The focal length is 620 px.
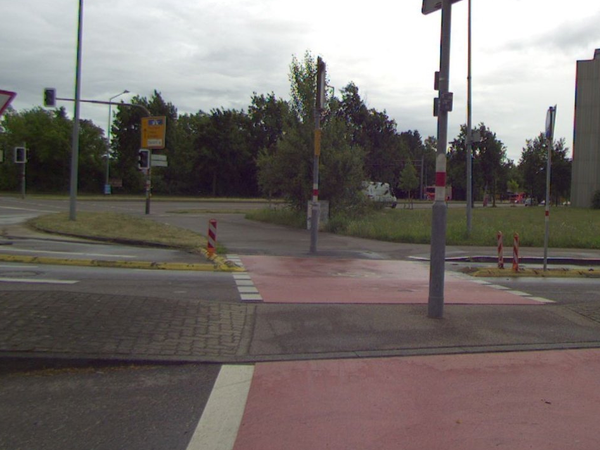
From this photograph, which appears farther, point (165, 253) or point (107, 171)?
point (107, 171)

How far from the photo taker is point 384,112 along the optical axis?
5186 cm

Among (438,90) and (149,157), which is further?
(149,157)

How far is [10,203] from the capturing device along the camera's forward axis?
31.3m

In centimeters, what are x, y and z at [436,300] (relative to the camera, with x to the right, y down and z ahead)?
(150, 79, 674)

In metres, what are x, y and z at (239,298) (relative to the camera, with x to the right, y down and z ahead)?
(-0.66, 0.78, 7.11)

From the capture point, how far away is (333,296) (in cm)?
740

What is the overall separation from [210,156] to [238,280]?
227ft

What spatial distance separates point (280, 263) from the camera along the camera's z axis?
10.9 metres

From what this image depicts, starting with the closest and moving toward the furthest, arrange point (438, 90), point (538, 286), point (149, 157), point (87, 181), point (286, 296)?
point (438, 90) < point (286, 296) < point (538, 286) < point (149, 157) < point (87, 181)

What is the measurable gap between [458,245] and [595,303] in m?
8.37

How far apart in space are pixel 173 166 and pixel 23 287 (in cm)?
7588

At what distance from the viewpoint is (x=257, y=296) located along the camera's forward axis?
24.1 ft

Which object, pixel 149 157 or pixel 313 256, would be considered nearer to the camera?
pixel 313 256

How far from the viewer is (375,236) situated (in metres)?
17.4

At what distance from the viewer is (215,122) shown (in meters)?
76.8

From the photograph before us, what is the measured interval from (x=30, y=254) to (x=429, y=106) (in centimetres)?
748

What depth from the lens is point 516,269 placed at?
37.6ft

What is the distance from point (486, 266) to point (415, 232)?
6.62 meters

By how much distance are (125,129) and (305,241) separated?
2192 inches

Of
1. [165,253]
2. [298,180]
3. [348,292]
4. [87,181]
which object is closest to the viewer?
[348,292]

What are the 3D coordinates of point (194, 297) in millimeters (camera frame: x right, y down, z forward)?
(-1126, 756, 7022)

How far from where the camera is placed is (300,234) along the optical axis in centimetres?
1775
